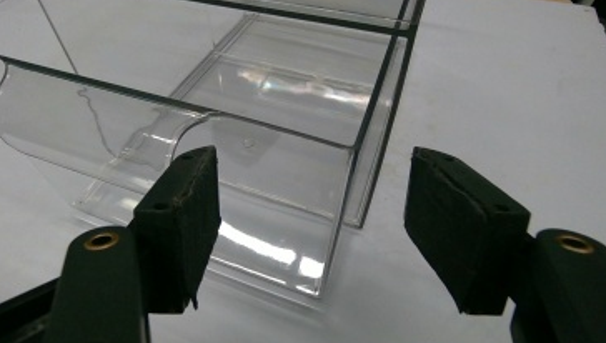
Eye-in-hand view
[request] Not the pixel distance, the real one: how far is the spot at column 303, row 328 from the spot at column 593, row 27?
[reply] About 14.8 inches apart.
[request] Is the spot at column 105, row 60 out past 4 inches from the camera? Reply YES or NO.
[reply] YES
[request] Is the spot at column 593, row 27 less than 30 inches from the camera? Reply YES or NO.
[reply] YES
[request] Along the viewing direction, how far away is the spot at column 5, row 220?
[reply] It's about 7.3 inches away.
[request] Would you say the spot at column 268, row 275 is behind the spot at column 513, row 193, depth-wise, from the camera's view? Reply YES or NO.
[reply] NO
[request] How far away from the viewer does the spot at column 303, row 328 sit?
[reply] It's 6.3 inches away.
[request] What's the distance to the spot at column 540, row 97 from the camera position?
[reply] 10.6 inches or so.
